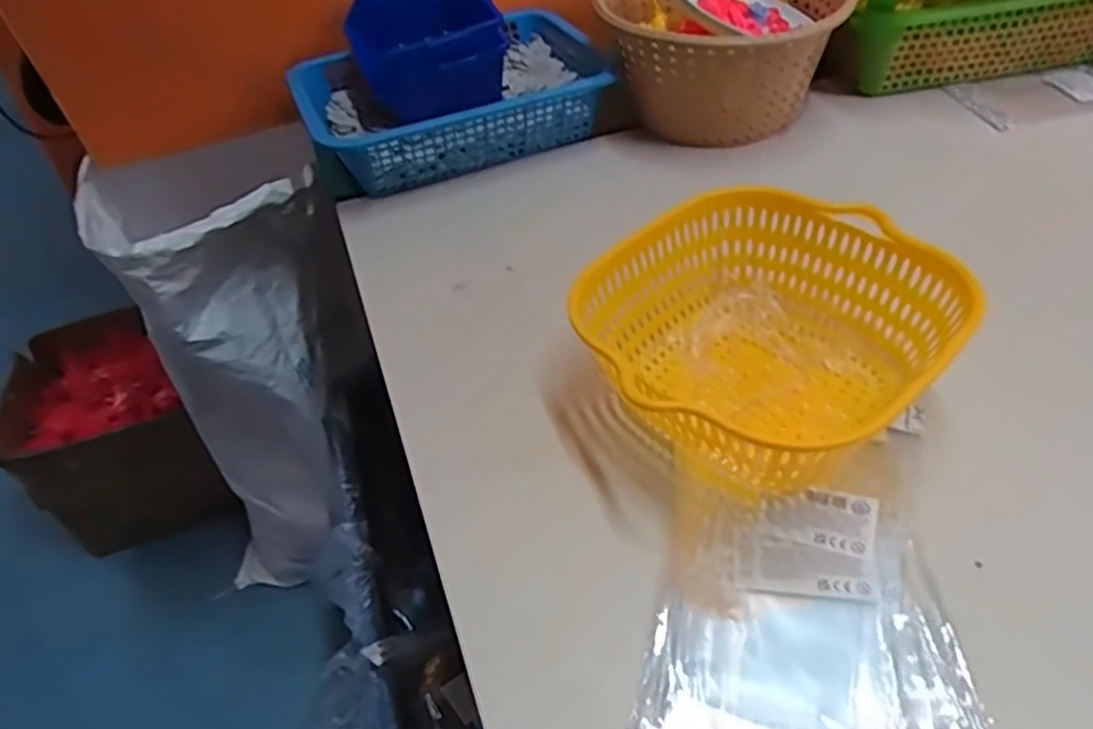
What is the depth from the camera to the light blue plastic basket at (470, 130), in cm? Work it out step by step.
Opposite edges: (312, 138), (609, 60)
Real size across the line of sight ≈ 30.7 cm
Apparent size = √((609 − 312)² + (138 − 60)²) = 307 px
Focal length ≈ 710 px
Depth = focal length × real size / apparent size = 710 × 30.7 / 307 = 71.0 cm
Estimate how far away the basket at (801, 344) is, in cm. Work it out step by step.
Opposite edges: (652, 431), (878, 208)
Real size across the line of sight ≈ 19.3 cm
Apparent size = √((878 − 652)² + (431 − 208)²) = 317 px
Depth = focal length × real size / apparent size = 710 × 19.3 / 317 = 43.2 cm
